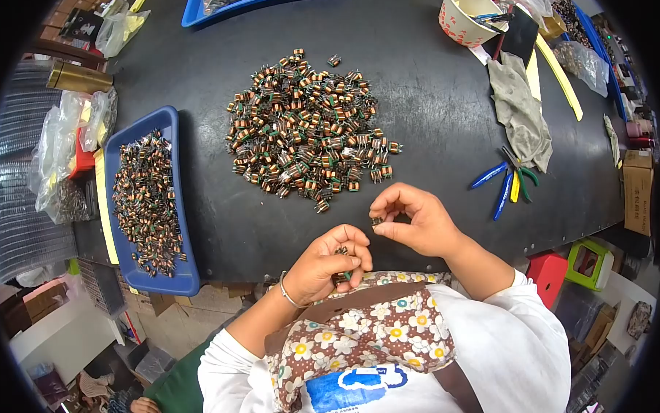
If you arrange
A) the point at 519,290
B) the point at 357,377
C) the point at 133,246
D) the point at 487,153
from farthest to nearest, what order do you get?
1. the point at 133,246
2. the point at 487,153
3. the point at 519,290
4. the point at 357,377

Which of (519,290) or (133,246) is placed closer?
(519,290)

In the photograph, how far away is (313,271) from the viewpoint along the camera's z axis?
0.824 feet

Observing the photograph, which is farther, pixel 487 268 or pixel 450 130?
pixel 450 130

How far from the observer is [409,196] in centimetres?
24.2

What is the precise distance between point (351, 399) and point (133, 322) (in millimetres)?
2100

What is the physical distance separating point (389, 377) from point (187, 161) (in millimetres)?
415

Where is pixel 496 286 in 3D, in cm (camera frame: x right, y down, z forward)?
(24.3, 11.3, 24.2)

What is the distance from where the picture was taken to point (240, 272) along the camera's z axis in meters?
0.34

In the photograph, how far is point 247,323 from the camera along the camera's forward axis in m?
0.27

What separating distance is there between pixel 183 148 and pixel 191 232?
148mm

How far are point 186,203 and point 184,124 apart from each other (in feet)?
0.46

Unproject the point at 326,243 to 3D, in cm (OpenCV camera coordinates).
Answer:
(-0.4, 4.8, 28.6)

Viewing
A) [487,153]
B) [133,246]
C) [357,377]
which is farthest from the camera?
[133,246]

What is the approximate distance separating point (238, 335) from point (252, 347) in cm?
2.7

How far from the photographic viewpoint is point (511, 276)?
0.788 feet

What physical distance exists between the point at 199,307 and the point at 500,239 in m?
1.51

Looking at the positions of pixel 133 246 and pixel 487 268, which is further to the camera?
pixel 133 246

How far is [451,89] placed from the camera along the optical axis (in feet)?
0.95

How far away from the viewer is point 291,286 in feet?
0.88

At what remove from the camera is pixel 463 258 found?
24.3 cm

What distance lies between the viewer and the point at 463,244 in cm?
24.0

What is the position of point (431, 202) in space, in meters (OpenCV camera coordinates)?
(0.114, -0.005, 0.235)
